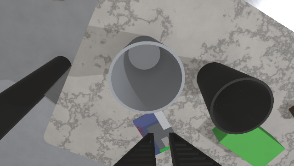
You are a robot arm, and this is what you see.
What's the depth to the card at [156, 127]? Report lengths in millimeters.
356 mm

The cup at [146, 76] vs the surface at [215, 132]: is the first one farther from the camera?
nope

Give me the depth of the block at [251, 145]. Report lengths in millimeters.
334 mm

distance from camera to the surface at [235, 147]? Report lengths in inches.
13.2 in

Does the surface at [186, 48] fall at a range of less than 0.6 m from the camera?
yep

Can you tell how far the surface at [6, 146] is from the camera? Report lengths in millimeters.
1099 mm

